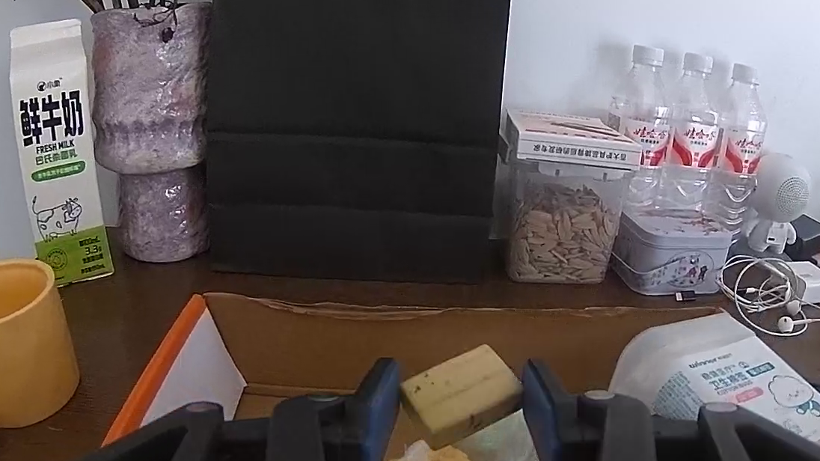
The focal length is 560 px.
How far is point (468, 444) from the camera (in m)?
0.246
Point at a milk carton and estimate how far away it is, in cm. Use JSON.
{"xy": [48, 67], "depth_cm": 35.1}
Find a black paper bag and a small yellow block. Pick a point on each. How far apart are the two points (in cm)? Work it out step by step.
Black paper bag: pixel (360, 40), depth ~ 42.8 cm
Small yellow block: pixel (467, 391), depth ~ 13.4 cm
Offset across the image ~ 21.2 cm
Depth offset = 42.8 - 13.4 = 29.4 cm
Total distance = sqrt(offset across the image**2 + depth offset**2) = sqrt(21.2**2 + 29.4**2) = 36.2 cm
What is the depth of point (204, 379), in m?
0.273
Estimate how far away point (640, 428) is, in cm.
8.8
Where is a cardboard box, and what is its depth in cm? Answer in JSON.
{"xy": [243, 355], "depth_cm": 31.6}
